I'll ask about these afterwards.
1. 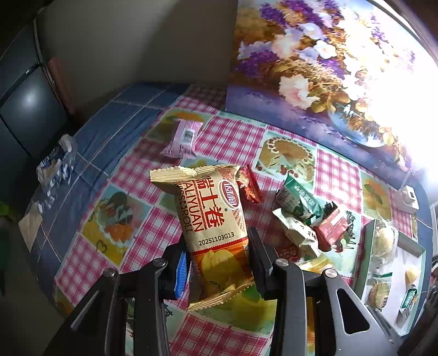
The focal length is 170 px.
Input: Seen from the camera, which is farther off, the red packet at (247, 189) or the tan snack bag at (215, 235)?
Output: The red packet.
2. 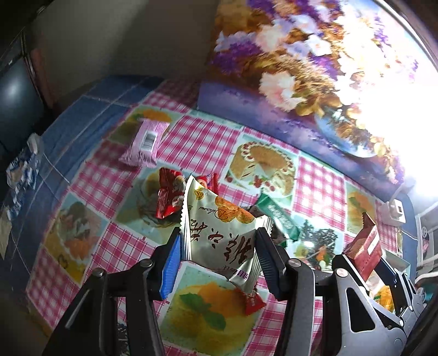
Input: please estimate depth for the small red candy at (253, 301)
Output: 172 mm.
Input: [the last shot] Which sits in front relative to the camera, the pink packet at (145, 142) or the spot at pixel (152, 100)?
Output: The pink packet at (145, 142).
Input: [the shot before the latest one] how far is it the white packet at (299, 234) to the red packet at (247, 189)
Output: 99 mm.
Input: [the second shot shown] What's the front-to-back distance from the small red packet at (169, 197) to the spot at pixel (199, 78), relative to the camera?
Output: 182 mm.
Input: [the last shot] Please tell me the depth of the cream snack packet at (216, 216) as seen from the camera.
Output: 118 mm.
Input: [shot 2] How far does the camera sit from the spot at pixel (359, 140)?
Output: 239 mm.
